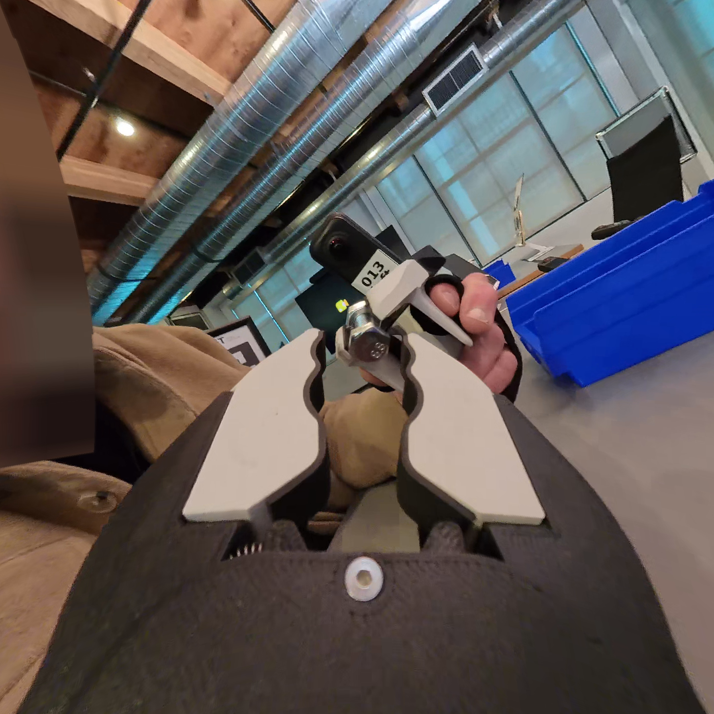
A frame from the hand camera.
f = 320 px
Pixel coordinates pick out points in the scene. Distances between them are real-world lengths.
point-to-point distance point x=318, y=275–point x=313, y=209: 1.08 m.
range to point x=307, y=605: 0.05 m.
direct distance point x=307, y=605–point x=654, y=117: 2.09 m.
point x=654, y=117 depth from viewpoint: 1.33 m.
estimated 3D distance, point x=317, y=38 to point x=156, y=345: 2.94 m.
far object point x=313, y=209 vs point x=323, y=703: Point x=313, y=209.
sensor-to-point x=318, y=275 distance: 4.36 m.
